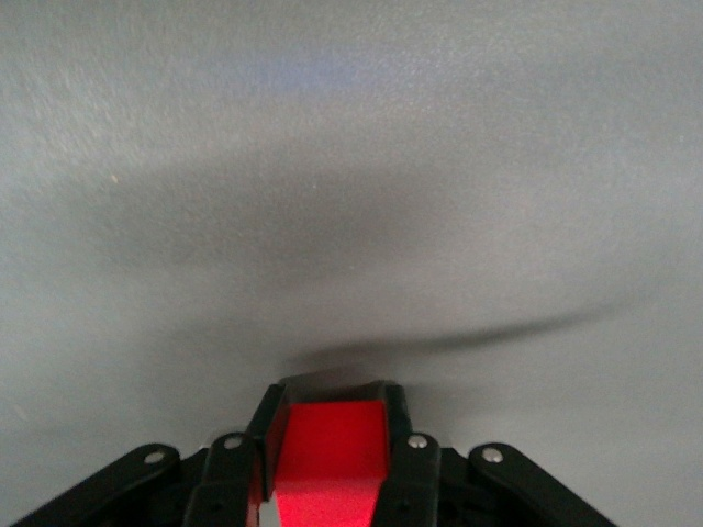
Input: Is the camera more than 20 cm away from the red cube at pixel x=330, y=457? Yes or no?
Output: no
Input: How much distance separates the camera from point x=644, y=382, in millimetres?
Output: About 154 mm from the camera.
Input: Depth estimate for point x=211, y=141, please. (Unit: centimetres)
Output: It's about 12.6 cm away.
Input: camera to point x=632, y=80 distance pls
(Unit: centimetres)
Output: Maybe 12.2 cm.
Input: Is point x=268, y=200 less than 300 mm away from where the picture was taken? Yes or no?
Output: yes
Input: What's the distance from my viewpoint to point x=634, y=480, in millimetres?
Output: Close to 169 mm.
